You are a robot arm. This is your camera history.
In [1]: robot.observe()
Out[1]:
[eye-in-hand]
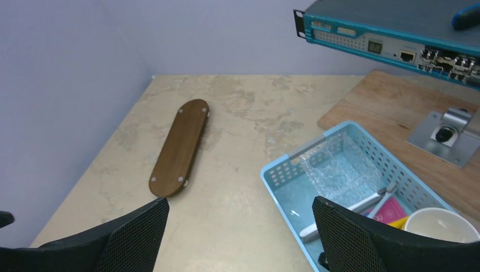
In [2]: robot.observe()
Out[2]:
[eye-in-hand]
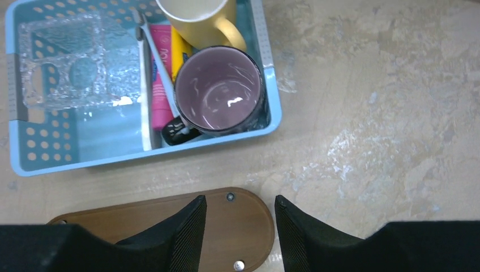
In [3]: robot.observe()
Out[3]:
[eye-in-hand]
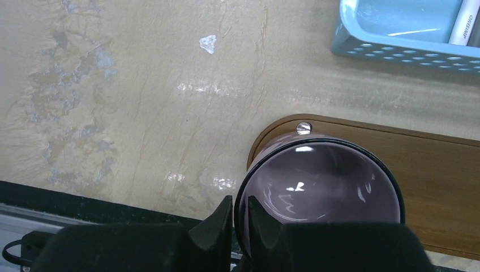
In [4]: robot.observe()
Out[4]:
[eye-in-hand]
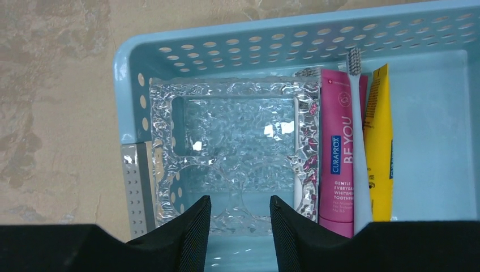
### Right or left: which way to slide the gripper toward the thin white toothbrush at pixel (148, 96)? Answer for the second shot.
Left

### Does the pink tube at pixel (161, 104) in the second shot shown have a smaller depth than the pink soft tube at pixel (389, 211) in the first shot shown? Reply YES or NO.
YES

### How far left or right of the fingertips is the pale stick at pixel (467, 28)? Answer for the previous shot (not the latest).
Right 18.7 cm

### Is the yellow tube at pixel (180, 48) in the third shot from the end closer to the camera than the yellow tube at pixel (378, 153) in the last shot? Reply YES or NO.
NO

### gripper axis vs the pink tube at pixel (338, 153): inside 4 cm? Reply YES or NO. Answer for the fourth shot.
NO

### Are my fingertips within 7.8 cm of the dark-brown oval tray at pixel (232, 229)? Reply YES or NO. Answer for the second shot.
NO

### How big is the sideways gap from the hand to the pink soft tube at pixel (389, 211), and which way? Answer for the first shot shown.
Right 25.3 cm

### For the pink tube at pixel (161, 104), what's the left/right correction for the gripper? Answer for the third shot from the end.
Left 10.0 cm

